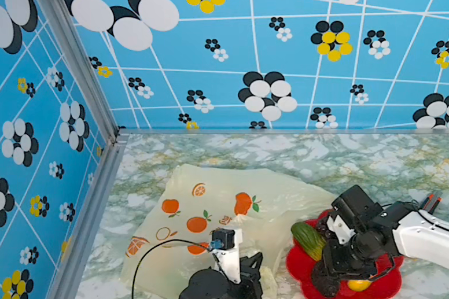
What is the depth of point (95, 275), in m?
0.957
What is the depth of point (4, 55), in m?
0.829
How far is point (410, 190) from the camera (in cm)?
109.9
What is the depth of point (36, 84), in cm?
92.5
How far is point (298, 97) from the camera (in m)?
1.186
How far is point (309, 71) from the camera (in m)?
1.126
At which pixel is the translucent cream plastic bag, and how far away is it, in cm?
(176, 209), 99.7 cm
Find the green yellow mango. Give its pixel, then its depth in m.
(306, 237), 0.924 m
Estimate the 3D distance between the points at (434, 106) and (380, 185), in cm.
29.3
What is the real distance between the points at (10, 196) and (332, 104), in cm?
80.4
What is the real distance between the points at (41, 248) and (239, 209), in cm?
44.7
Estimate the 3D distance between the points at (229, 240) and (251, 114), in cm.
56.7
